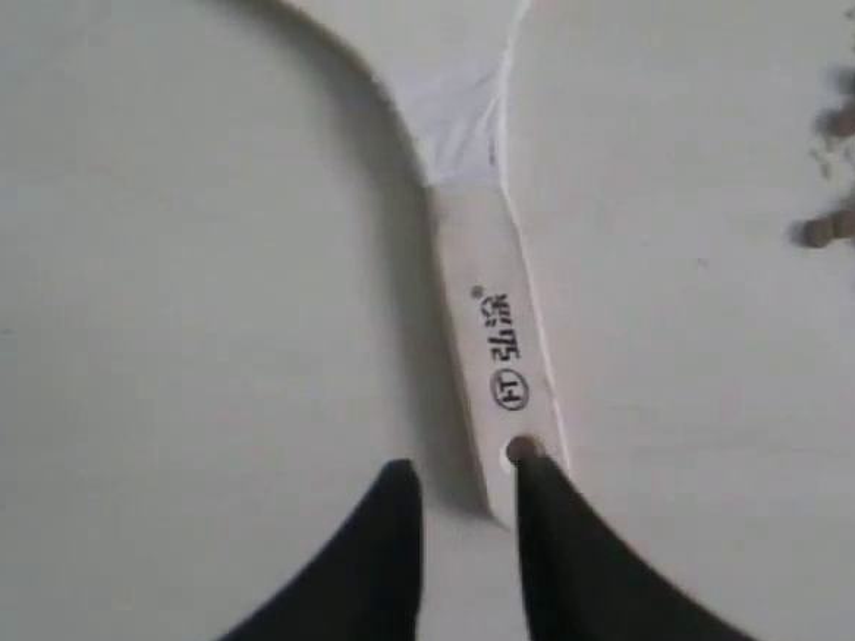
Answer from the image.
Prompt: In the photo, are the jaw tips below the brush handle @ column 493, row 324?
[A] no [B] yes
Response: [B]

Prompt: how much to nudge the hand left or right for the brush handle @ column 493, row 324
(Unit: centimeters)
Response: right: 0.7 cm

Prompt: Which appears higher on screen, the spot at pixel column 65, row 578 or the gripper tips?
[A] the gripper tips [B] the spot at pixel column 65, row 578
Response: [A]

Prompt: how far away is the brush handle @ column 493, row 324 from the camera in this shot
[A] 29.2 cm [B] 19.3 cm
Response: [B]

